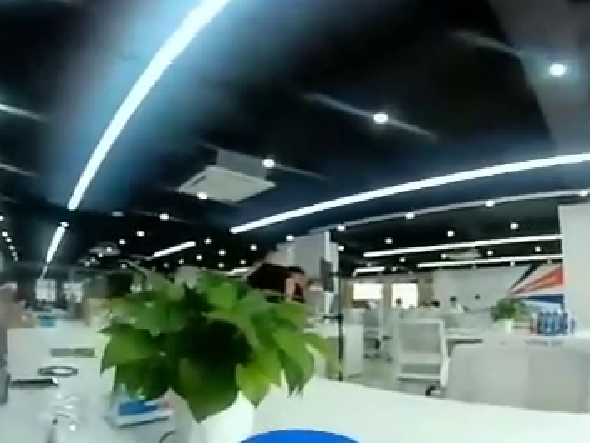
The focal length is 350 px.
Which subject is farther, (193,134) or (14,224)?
(14,224)

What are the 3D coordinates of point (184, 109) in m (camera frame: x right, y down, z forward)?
(-1.011, -1.072, 3.084)

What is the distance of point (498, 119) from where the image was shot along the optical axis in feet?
9.333

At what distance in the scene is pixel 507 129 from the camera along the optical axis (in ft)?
9.640

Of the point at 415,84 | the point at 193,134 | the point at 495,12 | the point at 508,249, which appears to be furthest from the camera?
the point at 508,249

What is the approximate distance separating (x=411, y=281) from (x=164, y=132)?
145.62 inches

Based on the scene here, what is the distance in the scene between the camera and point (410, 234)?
4951 millimetres

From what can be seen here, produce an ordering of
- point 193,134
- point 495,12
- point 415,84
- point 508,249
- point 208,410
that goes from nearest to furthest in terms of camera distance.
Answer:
1. point 208,410
2. point 495,12
3. point 415,84
4. point 193,134
5. point 508,249

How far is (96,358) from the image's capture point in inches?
52.75

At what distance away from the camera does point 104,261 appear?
4771 mm

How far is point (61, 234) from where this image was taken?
4.671 m

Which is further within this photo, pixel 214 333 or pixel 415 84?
pixel 415 84

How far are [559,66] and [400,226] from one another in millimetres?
3341

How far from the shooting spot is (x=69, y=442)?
456mm

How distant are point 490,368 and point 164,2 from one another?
102.11 inches

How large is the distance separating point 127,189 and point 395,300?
3991mm

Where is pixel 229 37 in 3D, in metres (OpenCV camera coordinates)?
(-0.471, -1.373, 2.330)

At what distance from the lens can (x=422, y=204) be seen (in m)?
4.549

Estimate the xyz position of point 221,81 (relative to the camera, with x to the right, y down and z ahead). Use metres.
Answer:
(-0.607, -1.198, 2.774)

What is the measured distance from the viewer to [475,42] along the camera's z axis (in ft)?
6.968

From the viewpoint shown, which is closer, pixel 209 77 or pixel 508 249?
pixel 209 77

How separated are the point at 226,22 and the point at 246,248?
3551 millimetres

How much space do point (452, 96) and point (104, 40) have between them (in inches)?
109.88
